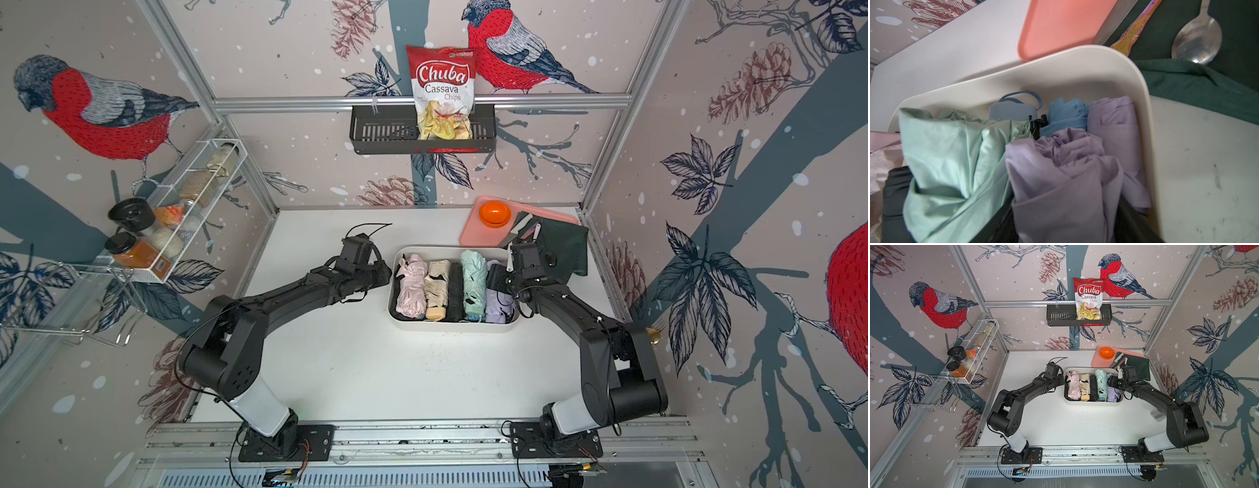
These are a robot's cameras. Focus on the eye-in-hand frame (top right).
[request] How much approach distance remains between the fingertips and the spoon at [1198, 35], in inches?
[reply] 4 in
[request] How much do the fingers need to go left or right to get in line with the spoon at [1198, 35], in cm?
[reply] 14 cm right
